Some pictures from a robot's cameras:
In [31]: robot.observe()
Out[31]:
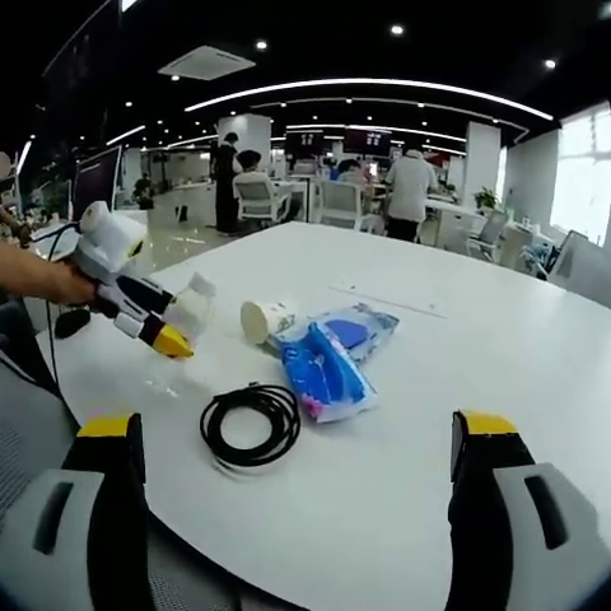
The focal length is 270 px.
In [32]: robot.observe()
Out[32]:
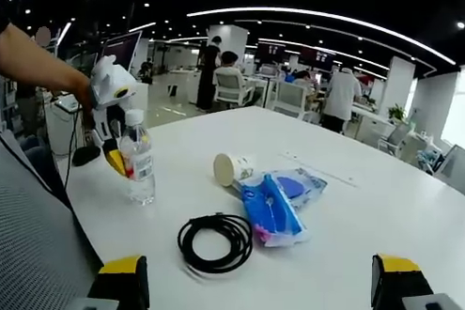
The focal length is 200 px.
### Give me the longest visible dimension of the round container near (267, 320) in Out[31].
9.0 cm

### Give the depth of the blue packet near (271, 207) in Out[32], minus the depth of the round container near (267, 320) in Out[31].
-5.7 cm

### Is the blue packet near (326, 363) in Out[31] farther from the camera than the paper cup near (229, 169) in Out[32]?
No

